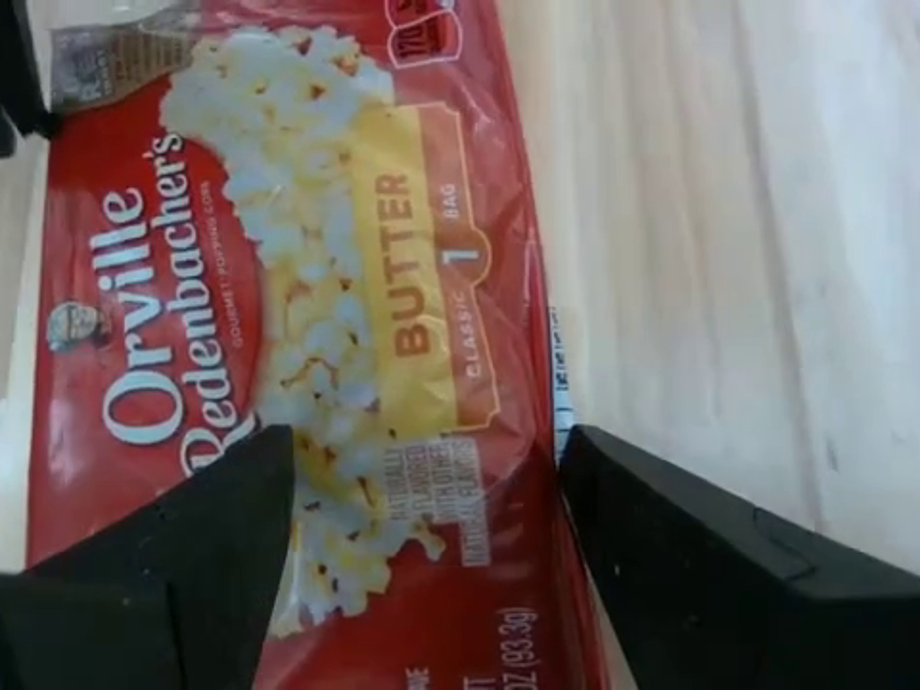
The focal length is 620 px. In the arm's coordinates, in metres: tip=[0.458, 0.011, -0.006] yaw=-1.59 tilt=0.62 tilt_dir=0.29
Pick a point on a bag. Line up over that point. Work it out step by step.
Bag: at (294, 345)
Where the gripper would land: (433, 452)
Offset right in the image ≈ -0.024 m
Offset up in the image ≈ 0.019 m
Image right, in the arm's axes = (cos(yaw), sin(yaw)) = (cos(-1.59), sin(-1.59)) = (-0.019, -1.000)
Image up, in the arm's axes = (-sin(yaw), cos(yaw)) = (1.000, -0.019)
Move = offset right × image right + offset up × image up = -0.024 × (-0.019, -1.000) + 0.019 × (1.000, -0.019) = (0.019, 0.024) m
Goal = tip + move = (0.458, 0.011) + (0.019, 0.024) = (0.477, 0.035) m
Length of the move = √(0.019² + 0.024²) = 0.031 m
Lined up before the move (within 0.02 m)? 0.031 ≥ 0.02, so no
